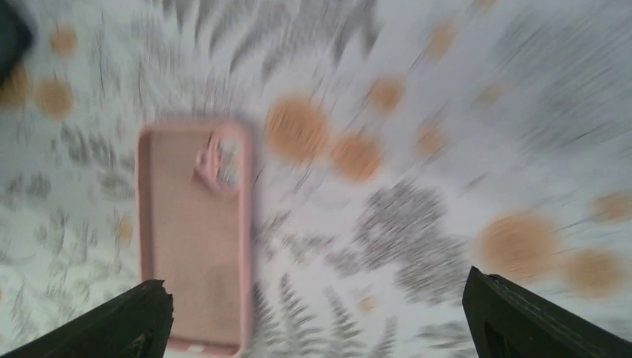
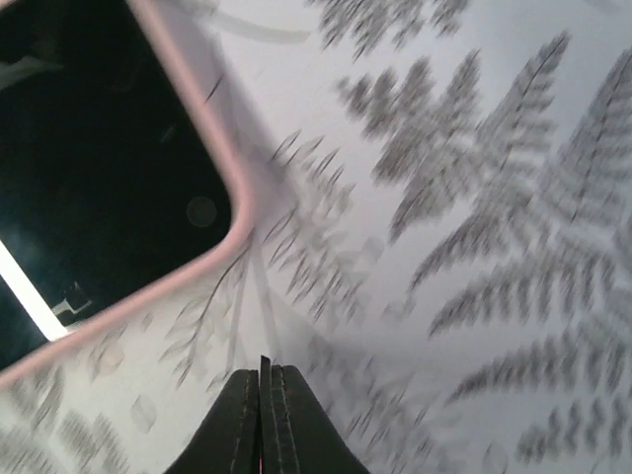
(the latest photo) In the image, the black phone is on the left.
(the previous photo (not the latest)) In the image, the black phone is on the left.
